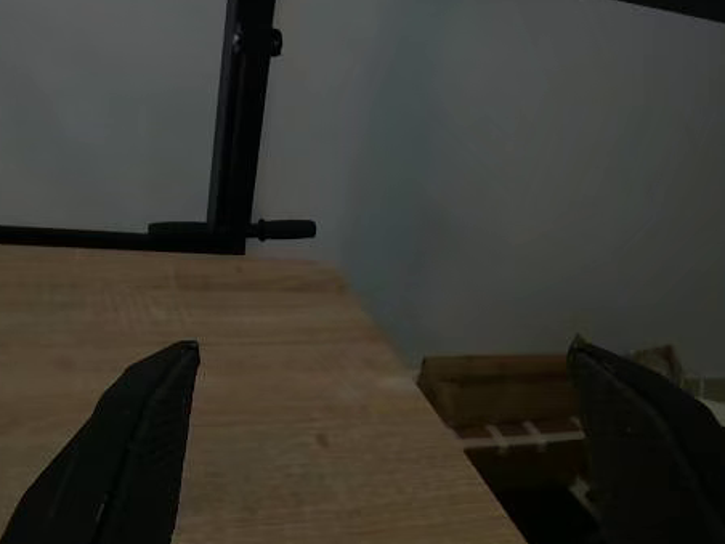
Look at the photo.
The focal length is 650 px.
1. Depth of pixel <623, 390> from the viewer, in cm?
About 9.3 cm from the camera.
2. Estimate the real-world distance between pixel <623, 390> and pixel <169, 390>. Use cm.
6.3 cm or so.
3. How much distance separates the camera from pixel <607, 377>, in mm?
Its depth is about 98 mm.
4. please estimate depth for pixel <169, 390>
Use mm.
Looks like 88 mm.
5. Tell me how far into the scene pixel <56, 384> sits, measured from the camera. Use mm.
Roughly 385 mm.
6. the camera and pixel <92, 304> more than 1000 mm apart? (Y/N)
N
